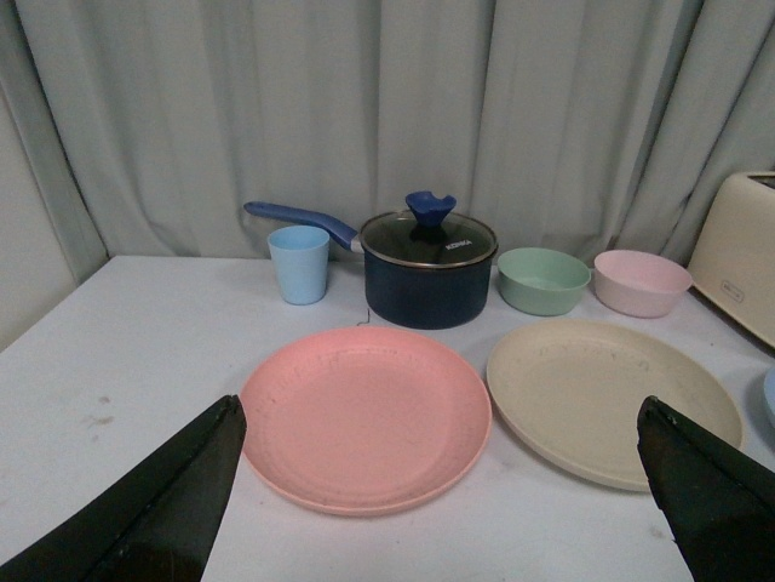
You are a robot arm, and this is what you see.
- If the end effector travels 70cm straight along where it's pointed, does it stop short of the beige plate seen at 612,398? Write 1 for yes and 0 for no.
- 0
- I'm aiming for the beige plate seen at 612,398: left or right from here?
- Right, judging by the image.
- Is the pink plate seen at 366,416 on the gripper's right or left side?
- Hmm, left.
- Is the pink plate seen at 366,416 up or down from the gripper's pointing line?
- Move the gripper down.
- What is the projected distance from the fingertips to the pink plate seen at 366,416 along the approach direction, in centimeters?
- It's 26.0cm.
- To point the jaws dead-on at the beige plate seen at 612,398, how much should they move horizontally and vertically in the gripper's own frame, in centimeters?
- You'd move 21.3cm right and 25.3cm down.
